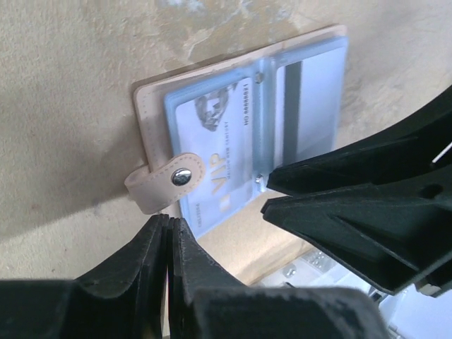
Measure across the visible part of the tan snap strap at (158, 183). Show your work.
Real span ≈ 3.8 cm
Edge pixels: (134, 199), (200, 158)
Apparent span = √((200 − 134)² + (199 − 158)²) = 78 px
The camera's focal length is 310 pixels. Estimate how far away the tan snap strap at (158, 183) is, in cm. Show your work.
Depth = focal length × real span ÷ apparent span = 310 × 3.8 ÷ 78 = 15.1 cm
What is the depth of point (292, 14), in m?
0.18
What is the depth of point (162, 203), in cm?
14.7
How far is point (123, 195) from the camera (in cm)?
16.1
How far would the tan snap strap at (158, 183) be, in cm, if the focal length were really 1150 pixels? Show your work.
Depth = focal length × real span ÷ apparent span = 1150 × 3.8 ÷ 78 = 56.0 cm
